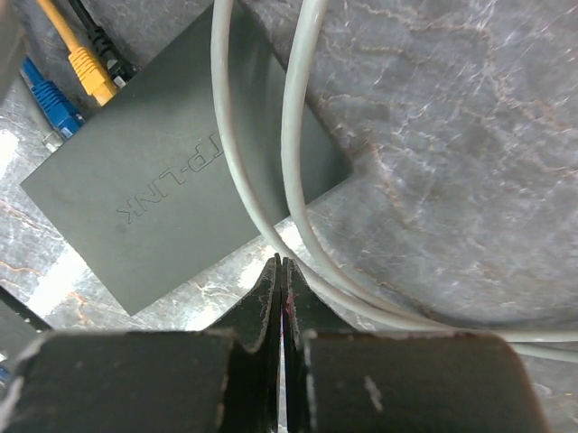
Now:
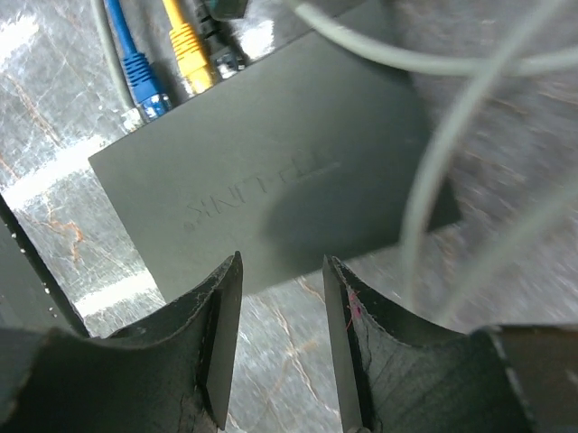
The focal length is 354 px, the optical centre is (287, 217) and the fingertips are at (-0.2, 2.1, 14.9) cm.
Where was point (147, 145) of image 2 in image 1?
[69, 163]
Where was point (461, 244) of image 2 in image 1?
[400, 184]
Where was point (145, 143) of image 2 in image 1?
[67, 162]
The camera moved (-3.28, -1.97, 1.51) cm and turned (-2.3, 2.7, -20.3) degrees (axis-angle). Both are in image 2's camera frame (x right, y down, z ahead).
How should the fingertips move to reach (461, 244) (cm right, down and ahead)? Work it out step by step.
Same point in image 1: (400, 184)
Lens distortion: small
Corrected for the turn = (400, 184) rotated by (2.3, -2.7, 20.3) degrees = (389, 208)
Shift in x = 389 - 461 = -72 px
Pixels from centre = 389 - 287 = 102 px
Depth = (focal length * move right - pixels from centre * move ahead) / shift = (354 * (-3.28) - 102 * 1.51) / (-72) = (-1161.12 - 154.02) / (-72) = -1315.14 / (-72) = 18.3 cm
Right of the camera = (x - centre x) * depth / focal length = (461 - 287) * 18.3 / 354 = 9.0 cm
Down from the camera = (y - centre y) * depth / focal length = (244 - 217) * 18.3 / 354 = 1.4 cm
Offset = (right, down, depth) - fingertips = (9.0, 1.4, 18.3) - (-0.2, 2.1, 14.9) = (9.2, -0.7, 3.4) cm
Would closing now pinch that exact spot? no
